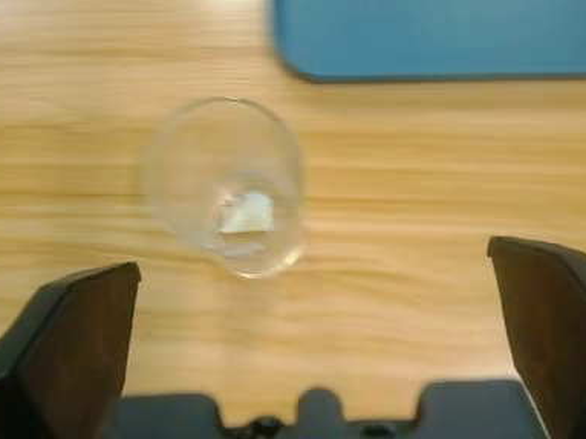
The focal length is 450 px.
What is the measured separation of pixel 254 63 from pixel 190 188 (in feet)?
0.315

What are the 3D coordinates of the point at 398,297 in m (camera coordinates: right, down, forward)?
(0.065, 0.048, 0.274)

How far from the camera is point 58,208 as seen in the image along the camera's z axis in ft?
1.014

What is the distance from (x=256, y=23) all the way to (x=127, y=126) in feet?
0.365

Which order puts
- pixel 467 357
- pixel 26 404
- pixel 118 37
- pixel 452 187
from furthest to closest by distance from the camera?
pixel 118 37 > pixel 452 187 > pixel 467 357 > pixel 26 404

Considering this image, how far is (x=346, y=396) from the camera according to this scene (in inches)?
10.21

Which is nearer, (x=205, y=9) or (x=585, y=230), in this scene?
(x=585, y=230)

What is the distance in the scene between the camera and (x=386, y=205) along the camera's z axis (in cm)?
29.2

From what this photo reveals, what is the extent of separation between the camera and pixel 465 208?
0.287 m

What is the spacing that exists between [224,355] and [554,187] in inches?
9.11

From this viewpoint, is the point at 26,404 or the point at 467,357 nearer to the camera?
the point at 26,404

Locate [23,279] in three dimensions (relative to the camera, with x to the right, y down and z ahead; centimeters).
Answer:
(-17.4, 3.9, 29.7)

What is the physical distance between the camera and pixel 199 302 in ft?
0.930

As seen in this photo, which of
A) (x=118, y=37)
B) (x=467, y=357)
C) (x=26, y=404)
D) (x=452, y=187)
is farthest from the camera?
(x=118, y=37)

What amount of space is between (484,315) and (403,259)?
2.35 inches

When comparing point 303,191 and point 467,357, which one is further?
point 303,191

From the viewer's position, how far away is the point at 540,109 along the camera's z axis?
301 millimetres

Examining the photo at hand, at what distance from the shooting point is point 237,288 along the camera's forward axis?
0.931 feet

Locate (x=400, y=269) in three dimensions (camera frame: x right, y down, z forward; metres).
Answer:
(0.067, 0.031, 0.279)

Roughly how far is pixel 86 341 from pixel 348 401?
19.9 cm

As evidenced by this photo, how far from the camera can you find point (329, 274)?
282 mm

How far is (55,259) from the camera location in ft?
0.982

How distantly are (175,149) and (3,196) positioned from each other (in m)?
0.119
